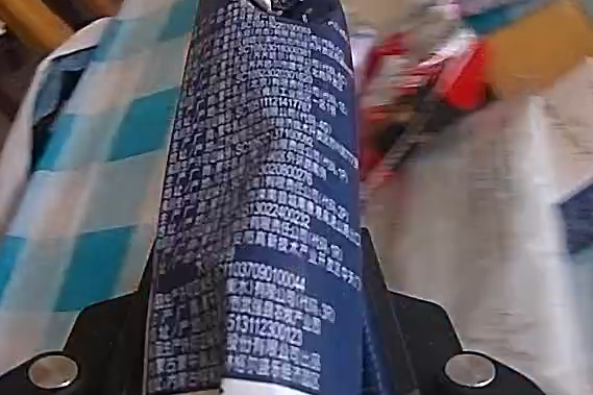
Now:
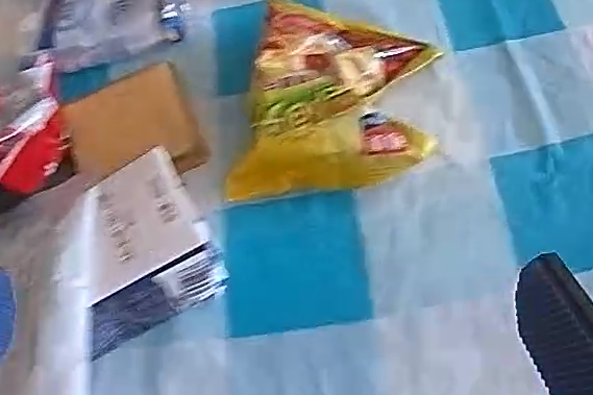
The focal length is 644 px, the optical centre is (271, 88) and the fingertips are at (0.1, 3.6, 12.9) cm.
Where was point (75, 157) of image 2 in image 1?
[494, 88]
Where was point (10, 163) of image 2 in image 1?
[452, 78]
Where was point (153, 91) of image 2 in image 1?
[562, 22]
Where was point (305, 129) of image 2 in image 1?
out of view
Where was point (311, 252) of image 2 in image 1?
out of view
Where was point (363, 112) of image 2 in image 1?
out of view
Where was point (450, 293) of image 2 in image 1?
out of view
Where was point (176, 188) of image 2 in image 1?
out of view
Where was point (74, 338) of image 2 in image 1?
[544, 234]
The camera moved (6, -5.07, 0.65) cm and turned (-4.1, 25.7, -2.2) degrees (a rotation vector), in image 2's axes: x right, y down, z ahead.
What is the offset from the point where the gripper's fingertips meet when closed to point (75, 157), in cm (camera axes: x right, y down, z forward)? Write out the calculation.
Same point in image 1: (494, 88)
Lens distortion: too large to triangulate
Estimated depth ≈ 28.3 cm
Right of the camera ≈ -8.9 cm
Down from the camera ≈ 3.2 cm
From the fingertips = (right, down, depth) − fingertips = (-8.9, 3.2, 28.3) − (0.1, 3.6, 12.9) = (-9.0, -0.4, 15.4) cm
If I closed now, would that point be between the fingertips? no
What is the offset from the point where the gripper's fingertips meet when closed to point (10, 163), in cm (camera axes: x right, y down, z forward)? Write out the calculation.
Same point in image 1: (452, 78)
Lens distortion: too large to triangulate
Estimated depth ≈ 24.9 cm
Right of the camera ≈ -10.8 cm
Down from the camera ≈ 3.1 cm
From the fingertips = (right, down, depth) − fingertips = (-10.8, 3.1, 24.9) − (0.1, 3.6, 12.9) = (-10.9, -0.5, 12.0) cm
If I closed now, would that point be between the fingertips? no
